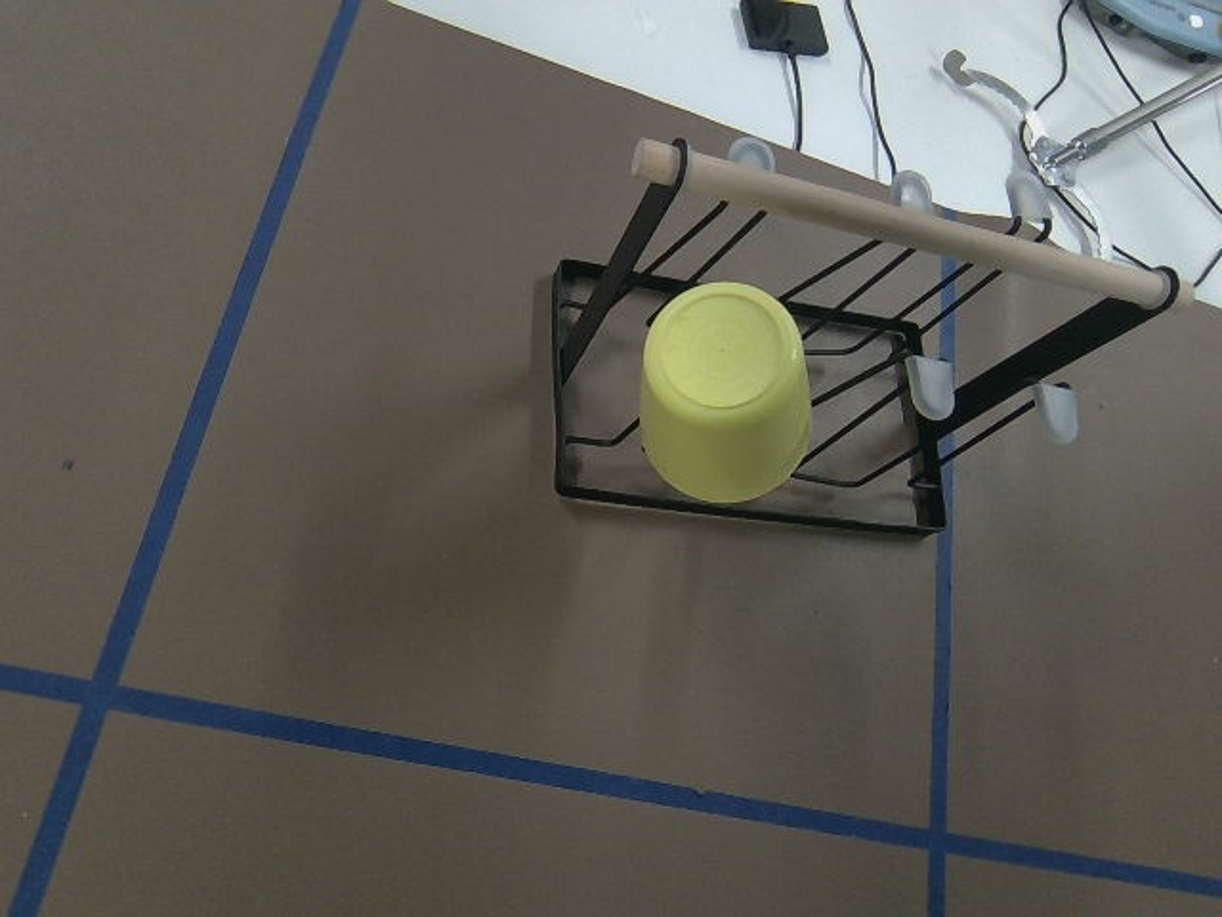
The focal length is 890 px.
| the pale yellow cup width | 2.4 in. |
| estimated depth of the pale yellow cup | 12.4 in. |
